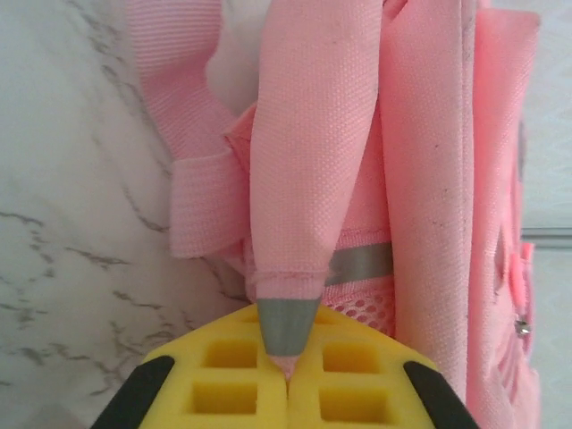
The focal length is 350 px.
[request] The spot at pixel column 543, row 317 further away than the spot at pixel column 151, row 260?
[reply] Yep.
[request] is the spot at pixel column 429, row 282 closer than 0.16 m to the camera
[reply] Yep.
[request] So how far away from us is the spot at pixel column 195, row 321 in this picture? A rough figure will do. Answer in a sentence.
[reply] The distance from the camera to the spot at pixel column 195, row 321 is 0.11 m.
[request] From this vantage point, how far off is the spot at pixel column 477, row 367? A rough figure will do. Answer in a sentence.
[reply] The photo places the spot at pixel column 477, row 367 at a depth of 0.11 m.
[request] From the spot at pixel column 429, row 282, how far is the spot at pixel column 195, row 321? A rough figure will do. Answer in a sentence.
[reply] The spot at pixel column 195, row 321 lies at a distance from the spot at pixel column 429, row 282 of about 0.07 m.
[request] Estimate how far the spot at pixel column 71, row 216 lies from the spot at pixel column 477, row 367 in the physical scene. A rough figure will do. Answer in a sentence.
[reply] Taking depth into account, the spot at pixel column 477, row 367 and the spot at pixel column 71, row 216 are 0.12 m apart.
